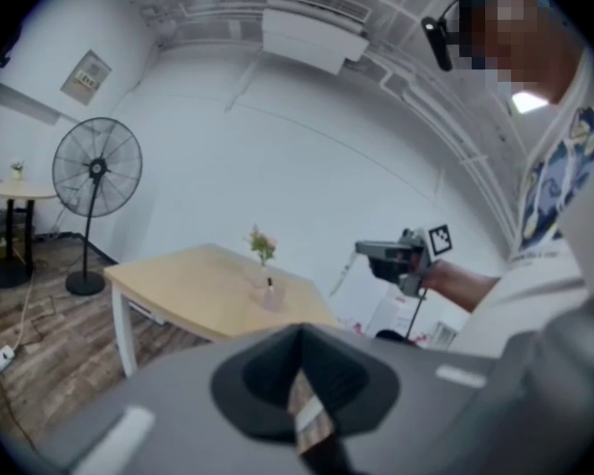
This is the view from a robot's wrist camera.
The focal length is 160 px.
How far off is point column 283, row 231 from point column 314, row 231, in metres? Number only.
0.29
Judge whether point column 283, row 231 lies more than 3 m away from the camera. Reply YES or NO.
NO.
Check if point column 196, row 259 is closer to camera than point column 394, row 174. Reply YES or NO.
YES.
